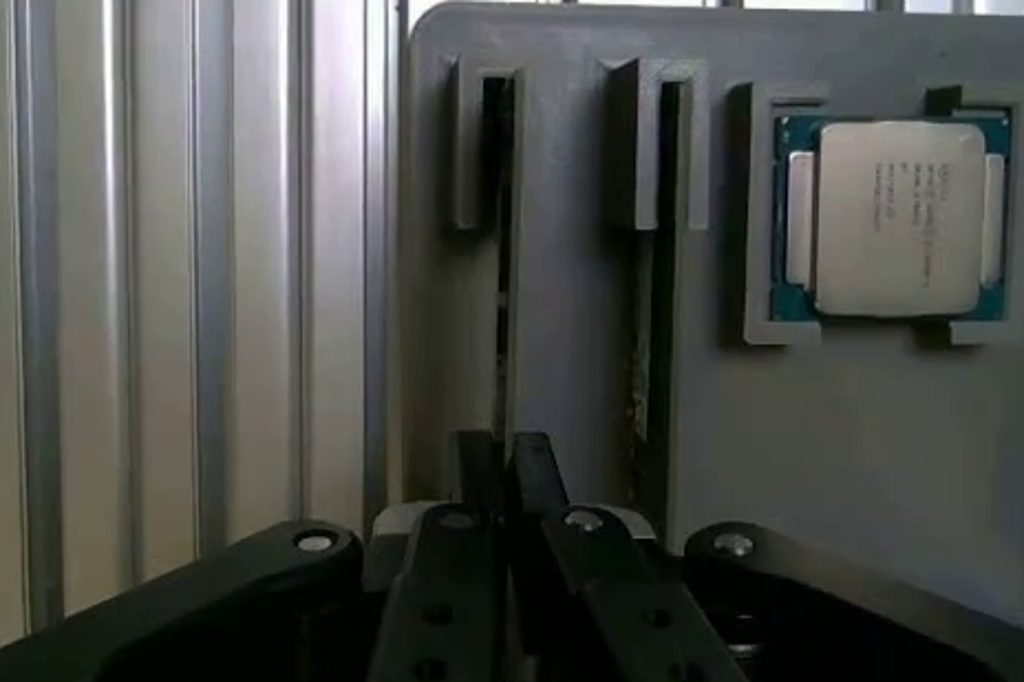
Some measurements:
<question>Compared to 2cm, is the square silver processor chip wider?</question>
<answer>yes</answer>
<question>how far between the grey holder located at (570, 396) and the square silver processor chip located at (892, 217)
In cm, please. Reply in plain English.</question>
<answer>About 8.0cm, straight-line.</answer>
